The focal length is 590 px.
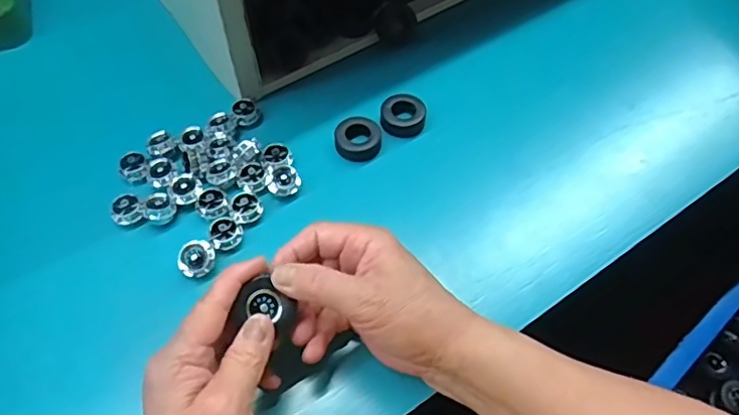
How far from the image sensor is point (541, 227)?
0.444m

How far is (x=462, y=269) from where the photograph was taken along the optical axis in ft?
1.396

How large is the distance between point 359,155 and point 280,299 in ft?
0.554

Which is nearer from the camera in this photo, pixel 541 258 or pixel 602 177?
pixel 541 258

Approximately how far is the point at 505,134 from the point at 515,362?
237mm

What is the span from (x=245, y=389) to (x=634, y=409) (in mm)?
206

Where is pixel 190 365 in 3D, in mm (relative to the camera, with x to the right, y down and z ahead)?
(-93, 82, 303)

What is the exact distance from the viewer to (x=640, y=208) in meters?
0.455

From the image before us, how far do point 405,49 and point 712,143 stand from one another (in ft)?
0.908

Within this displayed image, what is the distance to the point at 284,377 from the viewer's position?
38.9 cm

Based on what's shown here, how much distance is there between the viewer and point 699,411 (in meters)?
0.323

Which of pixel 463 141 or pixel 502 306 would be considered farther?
pixel 463 141

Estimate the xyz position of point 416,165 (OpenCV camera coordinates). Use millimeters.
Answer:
(38, -35, 484)

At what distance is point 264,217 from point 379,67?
0.198 metres

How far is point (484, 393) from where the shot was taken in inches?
13.22

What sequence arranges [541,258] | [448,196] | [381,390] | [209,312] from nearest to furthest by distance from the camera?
[209,312] < [381,390] < [541,258] < [448,196]

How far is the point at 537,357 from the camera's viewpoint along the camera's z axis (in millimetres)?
333

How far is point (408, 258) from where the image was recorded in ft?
1.157

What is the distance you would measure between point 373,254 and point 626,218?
21.7cm

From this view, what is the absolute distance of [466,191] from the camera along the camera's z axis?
47.5cm

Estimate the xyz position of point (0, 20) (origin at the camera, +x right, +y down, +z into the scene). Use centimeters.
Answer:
(-35.5, -18.0, 54.4)

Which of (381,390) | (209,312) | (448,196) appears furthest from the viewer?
(448,196)
